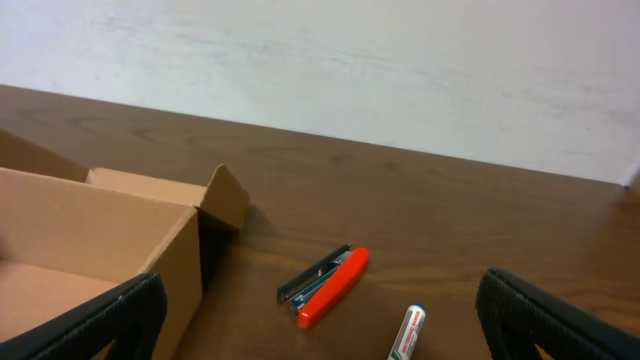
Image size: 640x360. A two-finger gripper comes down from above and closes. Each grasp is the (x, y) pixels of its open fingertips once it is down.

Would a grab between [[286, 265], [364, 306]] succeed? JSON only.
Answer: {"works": true}

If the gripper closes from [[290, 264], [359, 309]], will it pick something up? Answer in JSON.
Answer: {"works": true}

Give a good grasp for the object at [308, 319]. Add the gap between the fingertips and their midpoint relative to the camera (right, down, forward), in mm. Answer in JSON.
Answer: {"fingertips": [[307, 264], [352, 305]], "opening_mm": 62, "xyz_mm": [11, 100, 309]}

